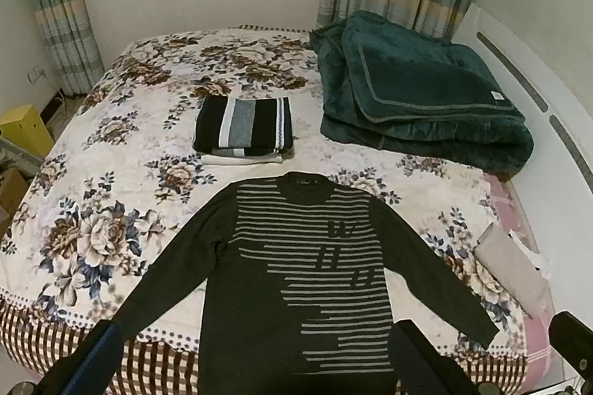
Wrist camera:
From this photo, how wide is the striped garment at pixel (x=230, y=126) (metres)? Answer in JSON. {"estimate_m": 0.294}
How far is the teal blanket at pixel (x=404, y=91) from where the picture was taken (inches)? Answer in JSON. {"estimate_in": 33.3}
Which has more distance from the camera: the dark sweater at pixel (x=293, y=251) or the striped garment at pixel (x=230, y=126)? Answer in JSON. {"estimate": "striped garment"}
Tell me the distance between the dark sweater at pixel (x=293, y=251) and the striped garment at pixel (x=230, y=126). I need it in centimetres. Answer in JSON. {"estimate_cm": 43.5}
